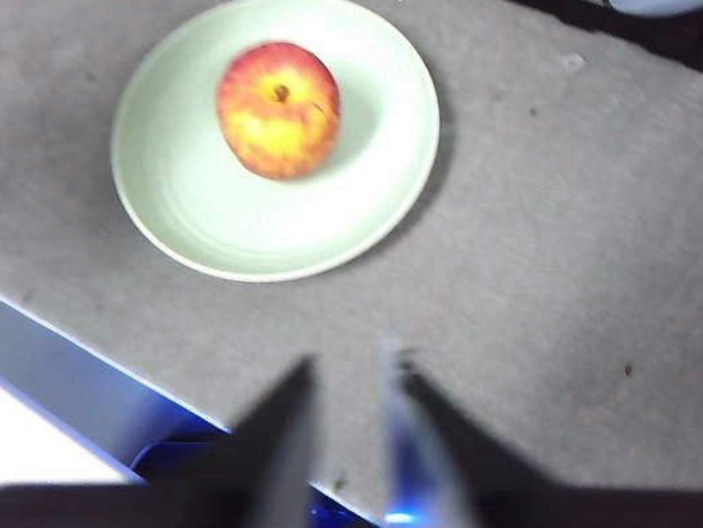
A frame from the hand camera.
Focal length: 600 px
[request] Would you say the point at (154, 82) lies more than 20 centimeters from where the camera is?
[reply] yes
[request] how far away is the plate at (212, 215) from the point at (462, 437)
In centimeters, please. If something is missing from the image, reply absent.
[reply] approx 30.3 centimeters
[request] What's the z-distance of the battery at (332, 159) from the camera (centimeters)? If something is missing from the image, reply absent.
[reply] absent
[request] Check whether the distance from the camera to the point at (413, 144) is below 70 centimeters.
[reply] yes
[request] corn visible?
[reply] no
